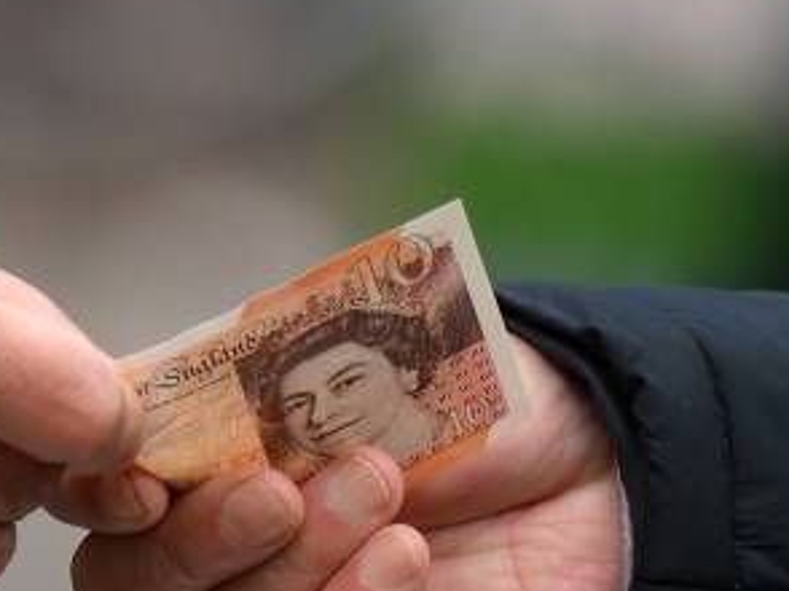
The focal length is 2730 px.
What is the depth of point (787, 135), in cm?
79.3
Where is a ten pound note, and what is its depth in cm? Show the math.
Location: (336, 364)
Edge pixels: (148, 423), (497, 310)
Apparent span = √((497 - 148)² + (423 - 310)²) = 367 px
Real span ≈ 8.0 cm
Distance = focal length × real span / apparent span = 2730 × 8.0 / 367 = 59.5 cm
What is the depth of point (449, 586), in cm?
63.9
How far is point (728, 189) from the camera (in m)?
0.798
